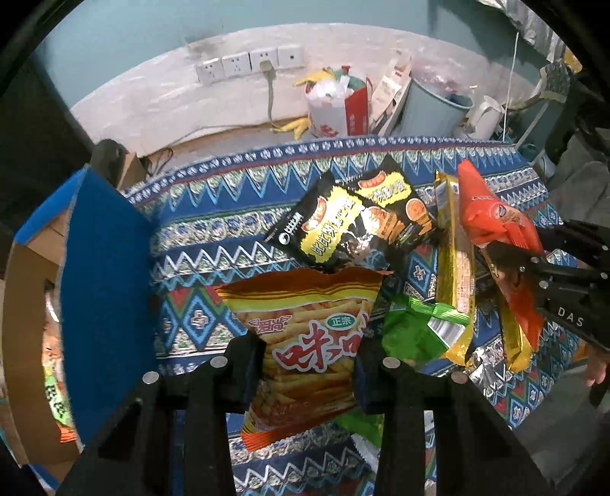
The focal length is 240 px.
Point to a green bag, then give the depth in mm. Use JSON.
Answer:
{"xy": [415, 331], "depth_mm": 156}

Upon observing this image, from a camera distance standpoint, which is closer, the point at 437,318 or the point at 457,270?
the point at 437,318

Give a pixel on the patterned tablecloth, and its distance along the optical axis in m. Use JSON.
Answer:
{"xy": [228, 236], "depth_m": 0.218}

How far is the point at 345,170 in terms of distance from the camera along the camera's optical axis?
0.250 meters

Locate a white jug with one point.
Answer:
(483, 118)

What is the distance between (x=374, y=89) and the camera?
655 millimetres

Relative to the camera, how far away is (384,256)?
19.2 cm

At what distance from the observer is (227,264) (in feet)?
0.681

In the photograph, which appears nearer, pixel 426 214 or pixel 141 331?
pixel 141 331

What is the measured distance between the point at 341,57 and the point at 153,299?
81.9 centimetres

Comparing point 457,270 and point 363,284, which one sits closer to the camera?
point 363,284

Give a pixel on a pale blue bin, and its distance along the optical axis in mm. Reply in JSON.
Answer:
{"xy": [435, 111], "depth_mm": 552}

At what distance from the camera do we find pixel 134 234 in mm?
185

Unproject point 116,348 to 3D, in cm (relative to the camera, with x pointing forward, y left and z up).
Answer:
(12.3, 13.8, -6.7)

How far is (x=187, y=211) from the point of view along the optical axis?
21.9cm

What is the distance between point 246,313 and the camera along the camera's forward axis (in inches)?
3.72

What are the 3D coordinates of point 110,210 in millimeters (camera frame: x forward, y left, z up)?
(151, 169, 41)

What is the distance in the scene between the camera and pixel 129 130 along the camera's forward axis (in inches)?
23.10

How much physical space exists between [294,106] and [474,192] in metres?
0.788

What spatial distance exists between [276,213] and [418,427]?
216 mm

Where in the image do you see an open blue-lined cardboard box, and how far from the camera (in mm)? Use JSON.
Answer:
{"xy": [103, 274], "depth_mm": 129}

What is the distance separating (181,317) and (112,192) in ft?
0.434
